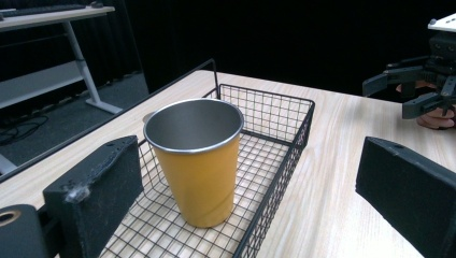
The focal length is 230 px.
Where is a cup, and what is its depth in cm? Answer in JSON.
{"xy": [194, 159], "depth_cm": 17.1}
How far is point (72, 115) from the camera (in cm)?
188.5
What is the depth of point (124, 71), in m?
2.519
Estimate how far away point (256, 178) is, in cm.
29.9
